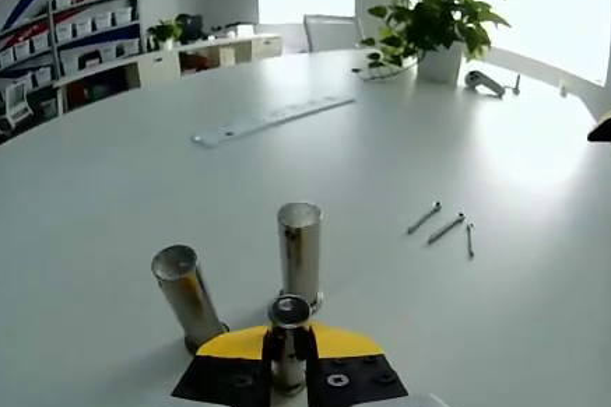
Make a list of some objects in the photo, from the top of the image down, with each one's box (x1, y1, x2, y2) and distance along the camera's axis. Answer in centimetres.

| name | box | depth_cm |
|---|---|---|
| white storage bin | [113, 7, 133, 27] | 352.3 |
| white storage bin | [92, 11, 112, 31] | 334.7 |
| white office chair | [303, 15, 362, 52] | 146.6 |
| green potted plant | [148, 20, 182, 49] | 253.7 |
| white storage bin | [56, 22, 73, 42] | 303.2 |
| clear plastic ruler | [192, 97, 355, 148] | 41.0 |

